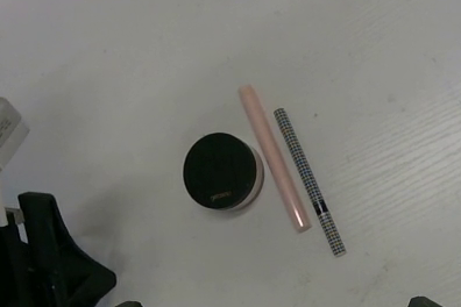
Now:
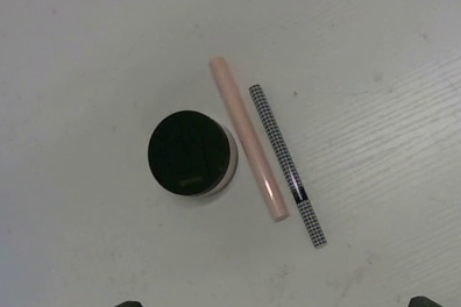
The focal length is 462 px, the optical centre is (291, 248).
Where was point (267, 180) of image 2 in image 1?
[290, 194]
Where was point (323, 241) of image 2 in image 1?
[342, 249]
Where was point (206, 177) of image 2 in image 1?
[235, 192]
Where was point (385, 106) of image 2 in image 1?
[399, 124]
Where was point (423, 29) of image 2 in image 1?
[432, 53]
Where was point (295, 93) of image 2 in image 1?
[315, 115]
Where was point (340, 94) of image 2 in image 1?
[357, 115]
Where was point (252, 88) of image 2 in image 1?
[276, 112]
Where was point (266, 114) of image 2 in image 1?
[289, 134]
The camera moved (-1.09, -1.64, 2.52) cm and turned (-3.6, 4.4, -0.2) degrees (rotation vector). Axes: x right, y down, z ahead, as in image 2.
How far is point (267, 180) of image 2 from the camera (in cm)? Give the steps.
Same point in image 1: (290, 194)
Lens distortion: small
Without the rotation = (290, 194) rotated by (3.6, -4.4, 0.2) degrees = (254, 164)
Shift in y = 164 - 180 = -16 px
Pixels from centre = 164 - 248 = -84 px
Depth = (focal length * move down - pixels from centre * move ahead) / shift = (462 * (-1.64) - (-84) * 2.52) / (-16) = (-757.68 - (-211.68)) / (-16) = -546 / (-16) = 34.1 cm
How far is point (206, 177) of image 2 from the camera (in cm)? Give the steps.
Same point in image 1: (235, 192)
Lens distortion: small
Without the rotation = (235, 192) rotated by (3.6, -4.4, 0.2) degrees = (198, 161)
Shift in y = 161 - 177 = -16 px
Pixels from centre = 161 - 248 = -87 px
Depth = (focal length * move down - pixels from centre * move ahead) / shift = (462 * (-1.64) - (-87) * 2.52) / (-16) = (-757.68 - (-219.24)) / (-16) = -538.44 / (-16) = 33.7 cm
